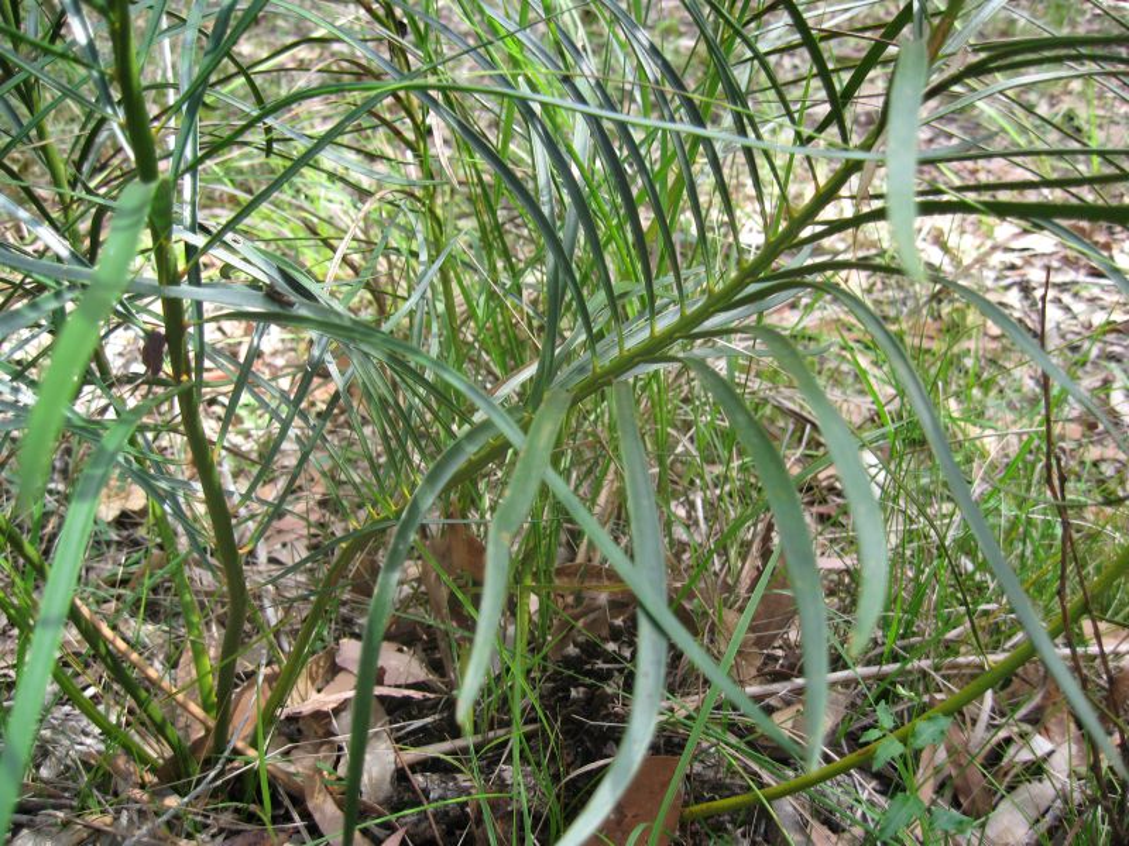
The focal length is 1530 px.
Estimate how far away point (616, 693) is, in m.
0.983
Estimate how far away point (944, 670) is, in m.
0.993
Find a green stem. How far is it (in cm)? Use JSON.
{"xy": [186, 609], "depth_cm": 94.1}
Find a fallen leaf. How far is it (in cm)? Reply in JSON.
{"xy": [390, 663], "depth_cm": 105.4}
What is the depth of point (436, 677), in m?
1.036
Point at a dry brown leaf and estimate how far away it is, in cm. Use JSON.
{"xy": [443, 618], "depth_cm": 97.9}
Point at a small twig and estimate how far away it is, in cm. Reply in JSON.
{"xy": [452, 746], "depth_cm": 97.0}
